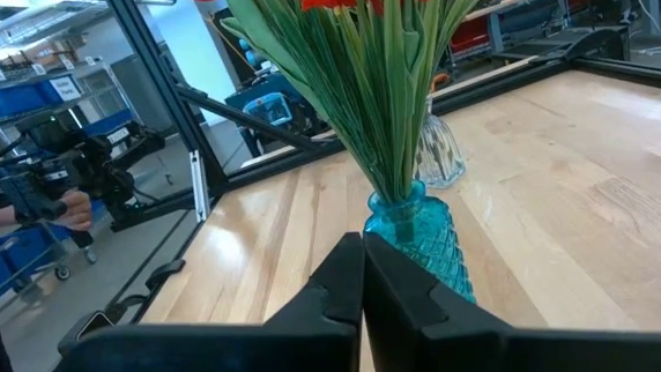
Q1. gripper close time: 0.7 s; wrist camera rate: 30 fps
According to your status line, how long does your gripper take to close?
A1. My gripper takes 0.7 s to close.

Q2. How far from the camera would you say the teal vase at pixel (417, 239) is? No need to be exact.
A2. 211 millimeters

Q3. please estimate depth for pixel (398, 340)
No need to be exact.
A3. 71 millimeters

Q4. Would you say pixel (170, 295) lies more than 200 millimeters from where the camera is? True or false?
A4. True

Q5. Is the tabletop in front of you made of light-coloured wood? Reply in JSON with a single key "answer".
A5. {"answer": "yes"}

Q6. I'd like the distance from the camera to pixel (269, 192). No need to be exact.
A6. 705 millimeters

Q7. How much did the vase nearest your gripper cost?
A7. Can't tell from the photo.

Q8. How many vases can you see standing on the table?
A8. Two.

